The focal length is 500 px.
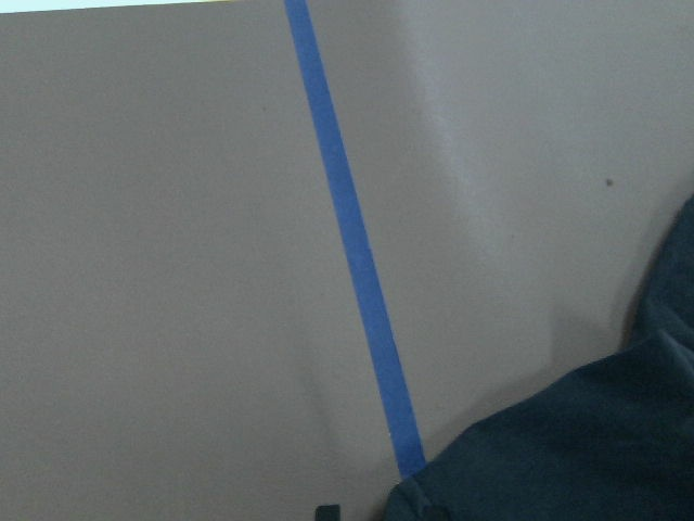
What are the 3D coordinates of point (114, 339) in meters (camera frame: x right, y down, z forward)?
(-0.081, 0.026, 0.176)

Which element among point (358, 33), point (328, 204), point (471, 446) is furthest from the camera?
point (358, 33)

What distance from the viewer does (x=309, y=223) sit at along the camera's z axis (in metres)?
0.201

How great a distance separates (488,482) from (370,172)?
127 millimetres

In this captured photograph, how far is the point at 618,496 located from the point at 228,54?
23.4 centimetres

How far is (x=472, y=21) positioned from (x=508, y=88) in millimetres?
42

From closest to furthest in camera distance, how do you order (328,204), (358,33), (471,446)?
(471,446)
(328,204)
(358,33)

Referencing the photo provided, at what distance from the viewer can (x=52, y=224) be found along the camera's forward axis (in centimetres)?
18.7

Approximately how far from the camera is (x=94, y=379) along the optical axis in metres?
0.171

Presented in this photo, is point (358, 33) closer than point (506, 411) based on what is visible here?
No

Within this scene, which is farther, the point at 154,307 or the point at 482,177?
the point at 482,177

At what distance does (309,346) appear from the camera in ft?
0.605

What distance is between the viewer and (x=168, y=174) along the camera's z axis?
0.200 m

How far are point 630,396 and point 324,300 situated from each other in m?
0.118

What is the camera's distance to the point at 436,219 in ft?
0.687

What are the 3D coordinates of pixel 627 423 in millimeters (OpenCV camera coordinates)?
(101, 58, 181)

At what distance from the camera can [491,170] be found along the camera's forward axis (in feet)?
0.727

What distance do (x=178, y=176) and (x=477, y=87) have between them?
0.141 meters

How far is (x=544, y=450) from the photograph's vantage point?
18.1cm

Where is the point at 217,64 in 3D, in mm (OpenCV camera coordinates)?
(-57, -87, 221)

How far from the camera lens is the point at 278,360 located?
0.594 feet

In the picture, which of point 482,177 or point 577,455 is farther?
point 482,177

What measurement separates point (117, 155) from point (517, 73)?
0.607 feet
